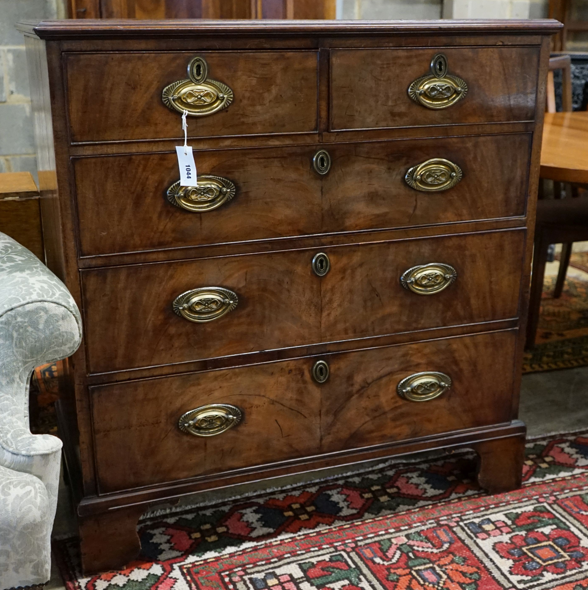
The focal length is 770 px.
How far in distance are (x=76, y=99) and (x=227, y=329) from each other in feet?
1.71

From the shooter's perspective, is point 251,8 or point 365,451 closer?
point 365,451

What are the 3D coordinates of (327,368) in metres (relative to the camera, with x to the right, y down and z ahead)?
(0.07, 0.16, 1.63)

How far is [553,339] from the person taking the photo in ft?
9.05

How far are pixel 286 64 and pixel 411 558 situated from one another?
1034 millimetres

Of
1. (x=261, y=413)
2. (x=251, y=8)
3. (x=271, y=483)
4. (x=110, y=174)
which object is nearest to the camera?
(x=110, y=174)

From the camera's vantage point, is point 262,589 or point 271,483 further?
point 271,483

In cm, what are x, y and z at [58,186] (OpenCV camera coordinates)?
(-41, -19, 134)

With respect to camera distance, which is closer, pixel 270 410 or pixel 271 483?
pixel 270 410

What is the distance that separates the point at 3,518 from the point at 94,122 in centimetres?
67

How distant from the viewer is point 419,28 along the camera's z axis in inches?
57.0

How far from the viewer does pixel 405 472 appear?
1945 mm

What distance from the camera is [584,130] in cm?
232

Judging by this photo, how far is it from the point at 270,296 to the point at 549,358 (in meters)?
1.43

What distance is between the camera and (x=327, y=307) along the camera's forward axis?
62.5 inches

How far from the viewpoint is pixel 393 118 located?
1504 mm

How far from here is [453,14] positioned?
361cm

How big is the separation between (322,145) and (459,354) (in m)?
0.59

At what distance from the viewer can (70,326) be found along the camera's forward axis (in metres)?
1.20

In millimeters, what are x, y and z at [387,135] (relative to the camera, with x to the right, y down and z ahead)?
(184, -314, 1509)

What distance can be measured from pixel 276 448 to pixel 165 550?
327 mm

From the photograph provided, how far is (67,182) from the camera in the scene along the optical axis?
134cm

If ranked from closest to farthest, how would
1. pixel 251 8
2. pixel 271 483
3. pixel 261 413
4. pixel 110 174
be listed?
pixel 110 174 < pixel 261 413 < pixel 271 483 < pixel 251 8
